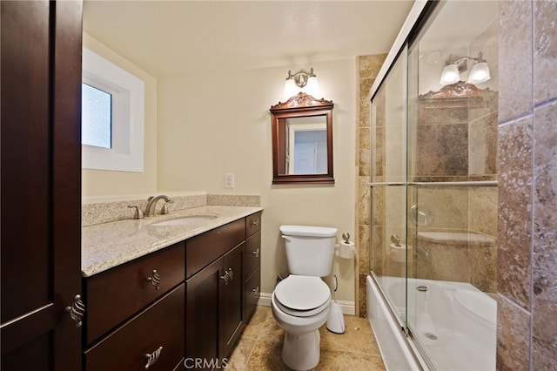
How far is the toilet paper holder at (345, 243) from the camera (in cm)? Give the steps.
Endpoints: (348, 232), (345, 259)
Physical size ≈ 21.0 cm
Size in pixels = √((348 − 345)² + (259 − 232)²) = 27 px
Focal length ≈ 220 px
Distance = focal length × physical size / size in pixels = 220 × 21.0 / 27 = 171.1 cm
